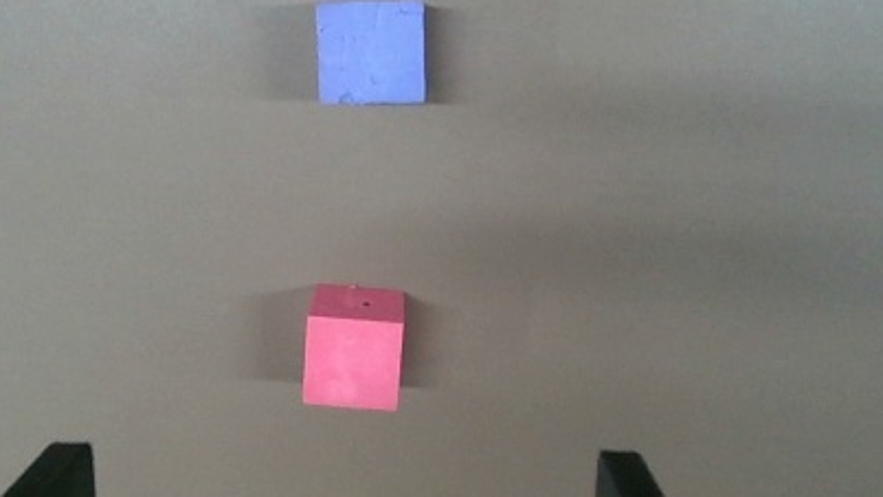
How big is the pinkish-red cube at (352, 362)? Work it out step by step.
Physical size ~ 7.9 cm
Edge pixels: (349, 408), (358, 287)
Size in pixels = sqrt((358 - 349)**2 + (408 - 287)**2) = 121 px
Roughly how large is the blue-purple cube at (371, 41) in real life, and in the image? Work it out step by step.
Physical size ~ 5.9 cm
Edge pixels: (371, 1), (371, 104)
Size in pixels = 104 - 1 = 103 px
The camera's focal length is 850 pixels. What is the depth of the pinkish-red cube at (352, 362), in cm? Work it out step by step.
Depth = focal length * physical size / size in pixels = 850 * 7.9 / 121 = 55.5 cm
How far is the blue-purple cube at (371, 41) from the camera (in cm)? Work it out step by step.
Depth = focal length * physical size / size in pixels = 850 * 5.9 / 103 = 48.7 cm
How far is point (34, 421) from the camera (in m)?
0.598
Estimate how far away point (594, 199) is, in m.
0.571
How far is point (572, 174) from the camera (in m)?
0.568
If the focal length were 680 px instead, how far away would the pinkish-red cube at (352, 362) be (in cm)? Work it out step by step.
Depth = focal length * physical size / size in pixels = 680 * 7.9 / 121 = 44.4 cm
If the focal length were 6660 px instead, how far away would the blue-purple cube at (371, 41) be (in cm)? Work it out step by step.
Depth = focal length * physical size / size in pixels = 6660 * 5.9 / 103 = 381.5 cm
